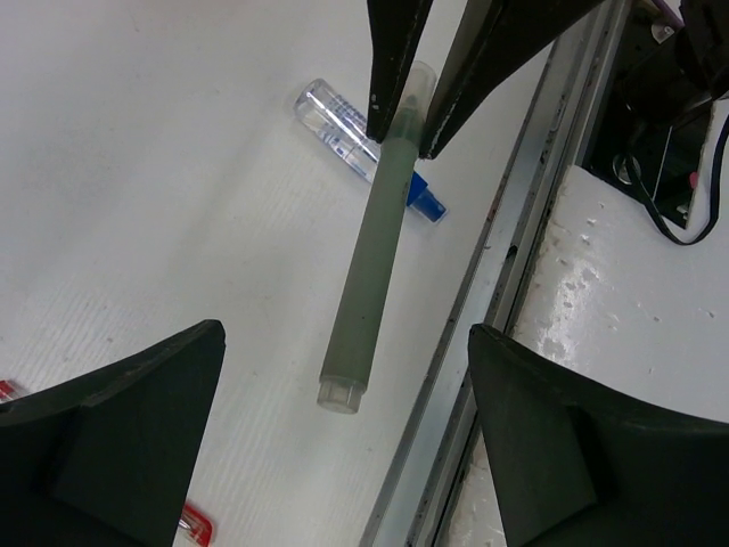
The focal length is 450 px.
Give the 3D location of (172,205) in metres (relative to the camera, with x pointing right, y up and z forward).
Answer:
(-0.122, 0.048, 0.287)

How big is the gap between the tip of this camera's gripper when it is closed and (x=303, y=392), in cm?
14.9

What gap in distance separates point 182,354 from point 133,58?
0.273 meters

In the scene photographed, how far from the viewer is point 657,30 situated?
0.426 metres

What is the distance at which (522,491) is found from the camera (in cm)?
10.1

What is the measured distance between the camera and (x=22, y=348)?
0.251 metres

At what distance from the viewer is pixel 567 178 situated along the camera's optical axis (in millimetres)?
372

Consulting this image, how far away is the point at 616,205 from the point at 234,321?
0.329m

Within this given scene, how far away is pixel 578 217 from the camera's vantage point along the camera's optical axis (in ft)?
1.204

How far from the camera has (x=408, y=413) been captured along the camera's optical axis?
30.0 centimetres

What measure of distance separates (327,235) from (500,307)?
0.471 ft

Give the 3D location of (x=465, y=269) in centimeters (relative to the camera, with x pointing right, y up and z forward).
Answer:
(7.8, 0.8, 33.2)

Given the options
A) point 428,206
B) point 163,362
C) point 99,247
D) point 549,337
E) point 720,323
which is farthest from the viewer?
point 720,323

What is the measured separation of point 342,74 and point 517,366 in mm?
297

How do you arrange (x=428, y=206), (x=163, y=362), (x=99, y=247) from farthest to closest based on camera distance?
(x=428, y=206)
(x=99, y=247)
(x=163, y=362)

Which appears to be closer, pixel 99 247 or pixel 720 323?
pixel 99 247

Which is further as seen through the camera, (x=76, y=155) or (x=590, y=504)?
(x=76, y=155)

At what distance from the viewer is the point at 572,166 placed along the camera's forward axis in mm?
376

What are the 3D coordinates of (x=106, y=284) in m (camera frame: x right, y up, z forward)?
(-0.154, -0.003, 0.268)

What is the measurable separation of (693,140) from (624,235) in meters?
0.138

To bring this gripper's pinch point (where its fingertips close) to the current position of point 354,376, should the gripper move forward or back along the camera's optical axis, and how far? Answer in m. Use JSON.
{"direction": "back", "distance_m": 0.048}

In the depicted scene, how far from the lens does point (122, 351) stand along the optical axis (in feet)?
0.865

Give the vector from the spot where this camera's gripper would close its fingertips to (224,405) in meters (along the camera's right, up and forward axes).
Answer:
(-0.077, -0.060, 0.122)

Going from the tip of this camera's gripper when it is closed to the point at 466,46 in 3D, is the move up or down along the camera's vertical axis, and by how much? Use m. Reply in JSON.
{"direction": "up", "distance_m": 0.073}

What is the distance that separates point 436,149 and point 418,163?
0.692 feet

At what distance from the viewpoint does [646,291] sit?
370 millimetres

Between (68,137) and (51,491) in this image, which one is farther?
(68,137)
